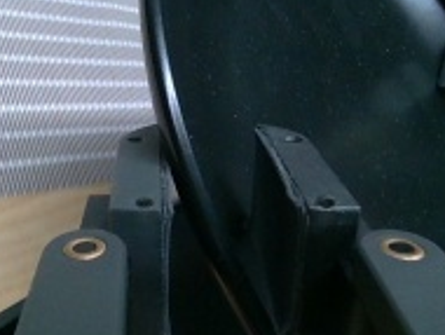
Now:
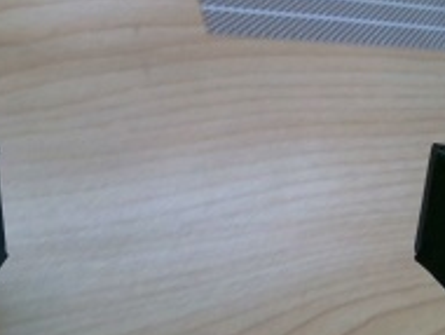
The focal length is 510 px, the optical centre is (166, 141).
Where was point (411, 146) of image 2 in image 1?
out of view
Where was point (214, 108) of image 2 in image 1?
out of view
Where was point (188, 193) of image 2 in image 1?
out of view
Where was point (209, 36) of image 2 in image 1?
out of view
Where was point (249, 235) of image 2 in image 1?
out of view
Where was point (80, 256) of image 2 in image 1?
out of view
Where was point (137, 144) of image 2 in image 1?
out of view
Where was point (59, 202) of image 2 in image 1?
out of view
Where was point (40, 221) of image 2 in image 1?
out of view
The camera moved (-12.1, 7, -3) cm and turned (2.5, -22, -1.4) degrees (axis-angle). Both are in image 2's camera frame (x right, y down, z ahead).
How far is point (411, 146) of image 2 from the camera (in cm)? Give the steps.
Match in image 1: out of view, so can't triangulate
Depth by eye ~ 19.1 cm
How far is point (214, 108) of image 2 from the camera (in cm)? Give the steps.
Match in image 1: out of view, so can't triangulate
Depth by eye ~ 16.9 cm
